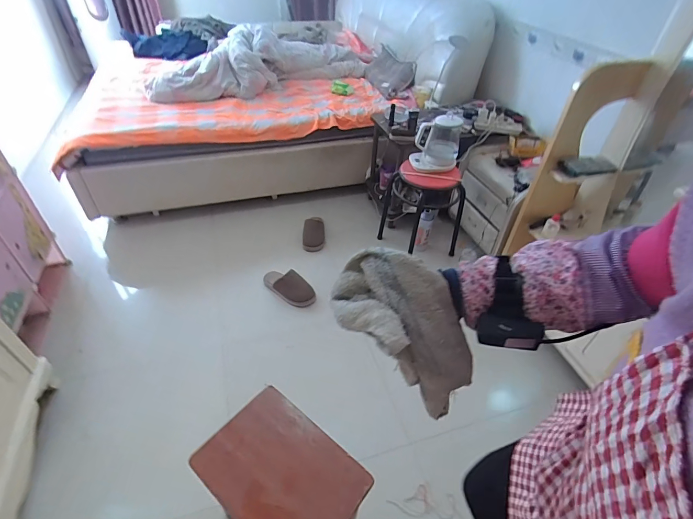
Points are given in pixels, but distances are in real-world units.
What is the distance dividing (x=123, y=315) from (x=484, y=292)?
2150mm

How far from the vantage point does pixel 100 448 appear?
1.362 metres

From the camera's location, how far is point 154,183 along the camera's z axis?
2.026 meters

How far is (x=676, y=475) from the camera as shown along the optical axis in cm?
19.3

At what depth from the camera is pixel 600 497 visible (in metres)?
0.266

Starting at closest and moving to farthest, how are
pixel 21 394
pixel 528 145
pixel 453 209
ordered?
pixel 21 394, pixel 528 145, pixel 453 209

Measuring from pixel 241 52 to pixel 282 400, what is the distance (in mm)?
2154

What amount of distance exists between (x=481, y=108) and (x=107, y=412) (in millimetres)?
2186

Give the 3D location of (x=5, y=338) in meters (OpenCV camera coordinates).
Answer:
(-1.071, 0.249, 1.186)

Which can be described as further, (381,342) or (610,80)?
(610,80)

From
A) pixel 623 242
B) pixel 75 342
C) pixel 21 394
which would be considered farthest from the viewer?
pixel 75 342

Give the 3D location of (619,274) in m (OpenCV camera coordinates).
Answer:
(0.290, 0.016, 0.401)

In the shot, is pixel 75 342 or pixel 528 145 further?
pixel 528 145

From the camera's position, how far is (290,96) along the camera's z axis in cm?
243.1

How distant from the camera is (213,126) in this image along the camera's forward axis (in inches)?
78.29

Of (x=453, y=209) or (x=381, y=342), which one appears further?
(x=453, y=209)

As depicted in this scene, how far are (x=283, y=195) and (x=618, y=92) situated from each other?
66.59 inches

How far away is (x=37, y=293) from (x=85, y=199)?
569 mm

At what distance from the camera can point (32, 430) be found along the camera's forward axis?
1.195m

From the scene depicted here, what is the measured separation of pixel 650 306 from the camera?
1.266ft

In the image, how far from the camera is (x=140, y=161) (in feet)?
6.348

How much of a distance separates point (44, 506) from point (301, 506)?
0.931 metres

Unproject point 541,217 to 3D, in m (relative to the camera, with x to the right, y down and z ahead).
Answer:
(0.890, -0.192, 1.718)
